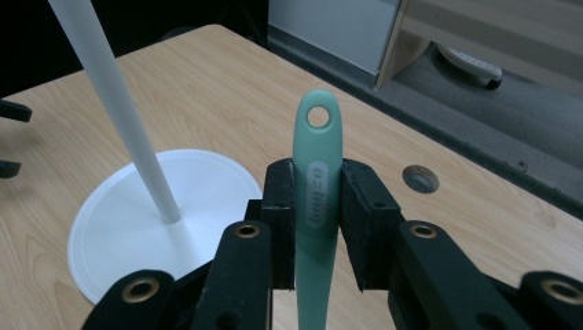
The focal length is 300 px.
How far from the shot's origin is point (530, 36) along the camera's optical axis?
1.086 meters

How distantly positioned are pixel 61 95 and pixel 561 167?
181.2 centimetres

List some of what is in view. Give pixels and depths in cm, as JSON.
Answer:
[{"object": "handle", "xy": [316, 186], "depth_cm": 10.0}]

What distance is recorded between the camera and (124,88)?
20.4 centimetres

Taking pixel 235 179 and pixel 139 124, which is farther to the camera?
pixel 235 179

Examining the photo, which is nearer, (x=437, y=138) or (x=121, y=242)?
(x=121, y=242)

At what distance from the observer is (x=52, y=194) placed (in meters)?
0.352

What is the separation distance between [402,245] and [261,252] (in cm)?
3.2

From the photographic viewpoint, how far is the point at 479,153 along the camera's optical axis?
1.365 meters

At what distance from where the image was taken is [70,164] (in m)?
0.383

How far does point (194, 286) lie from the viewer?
6.7cm

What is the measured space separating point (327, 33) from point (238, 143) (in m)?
1.390

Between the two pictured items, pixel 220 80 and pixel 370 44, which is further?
pixel 370 44

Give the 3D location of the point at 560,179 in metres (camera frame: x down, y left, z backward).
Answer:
(0.064, -1.169, -1.288)

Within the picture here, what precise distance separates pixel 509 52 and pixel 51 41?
1.789 metres

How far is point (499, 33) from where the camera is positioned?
1.141 m

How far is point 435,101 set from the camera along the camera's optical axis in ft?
5.290

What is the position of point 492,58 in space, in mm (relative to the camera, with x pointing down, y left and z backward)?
(-431, -819, -1202)
